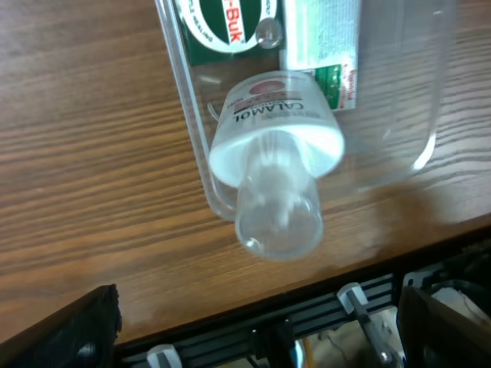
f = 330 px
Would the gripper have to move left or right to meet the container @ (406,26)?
right
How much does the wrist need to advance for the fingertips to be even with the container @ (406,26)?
about 21.2 cm
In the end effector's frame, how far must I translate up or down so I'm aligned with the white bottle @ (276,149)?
2.6 cm up
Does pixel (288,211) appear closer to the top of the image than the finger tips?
yes
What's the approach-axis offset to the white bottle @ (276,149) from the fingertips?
about 5.5 cm
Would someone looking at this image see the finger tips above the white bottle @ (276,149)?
no
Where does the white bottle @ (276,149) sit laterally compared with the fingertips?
0.7 cm right
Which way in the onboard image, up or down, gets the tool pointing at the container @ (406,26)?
up
